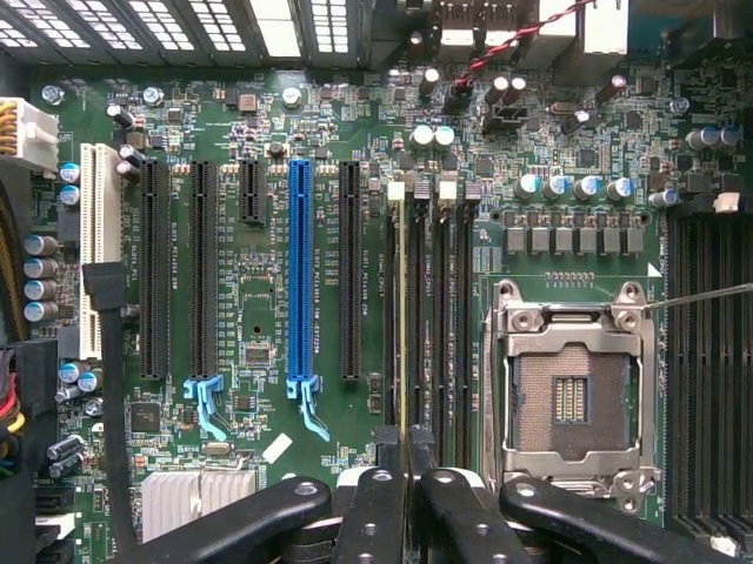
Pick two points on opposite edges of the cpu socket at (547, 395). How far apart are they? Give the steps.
Real size ~ 7.3 cm
Opposite edges: (490, 395), (653, 397)
Apparent size = sqrt((653 - 490)**2 + (397 - 395)**2) = 163 px
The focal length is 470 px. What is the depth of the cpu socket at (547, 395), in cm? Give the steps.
Distance = focal length * real size / apparent size = 470 * 7.3 / 163 = 21.0 cm
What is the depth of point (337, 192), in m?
0.198
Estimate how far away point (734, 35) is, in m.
0.181
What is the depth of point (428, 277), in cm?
19.8
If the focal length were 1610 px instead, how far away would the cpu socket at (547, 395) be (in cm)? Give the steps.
Distance = focal length * real size / apparent size = 1610 * 7.3 / 163 = 72.1 cm
